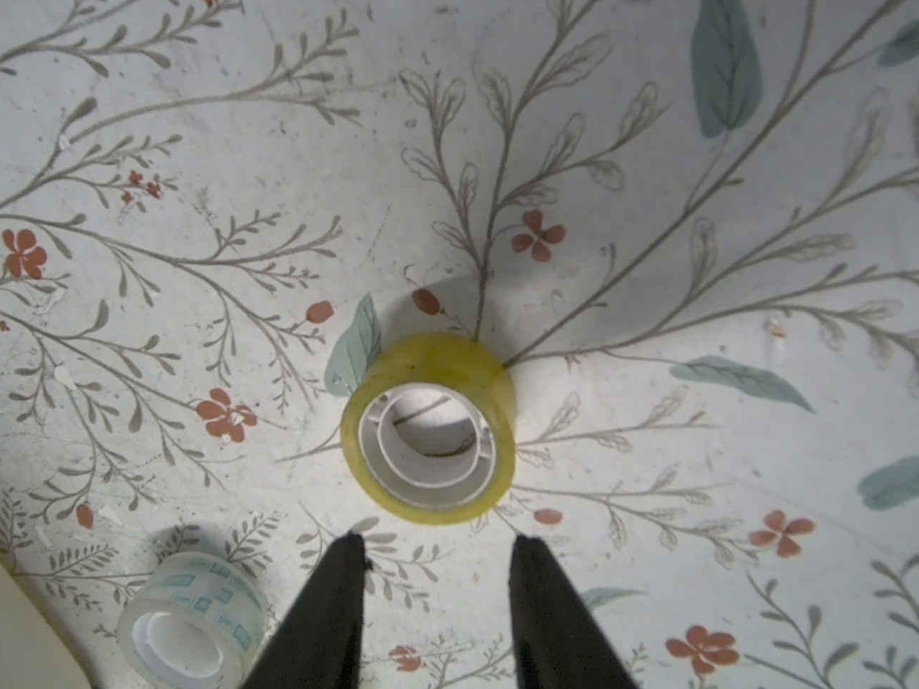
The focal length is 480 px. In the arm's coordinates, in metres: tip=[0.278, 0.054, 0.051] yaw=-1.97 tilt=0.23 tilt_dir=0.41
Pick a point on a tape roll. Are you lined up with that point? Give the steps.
Tape roll: pixel (427, 425)
Going straight down, the gripper lands at: (467, 454)
Error right in the image ~ -0.014 m
Error up in the image ~ -0.001 m
Image right, in the arm's axes = (cos(yaw), sin(yaw)) = (cos(-1.97), sin(-1.97)) = (-0.389, -0.921)
Image up, in the arm's axes = (-sin(yaw), cos(yaw)) = (0.921, -0.389)
Move = error right * image right + error up * image up = -0.014 * (-0.389, -0.921) + (-0.001) * (0.921, -0.389) = (0.005, 0.013) m
Goal = tip + move = (0.278, 0.054) + (0.005, 0.013) = (0.283, 0.067) m
Length of the move = sqrt(0.005**2 + 0.013**2) = 0.014 m
Lined up (within 0.02 m)? 0.014 < 0.02, so yes
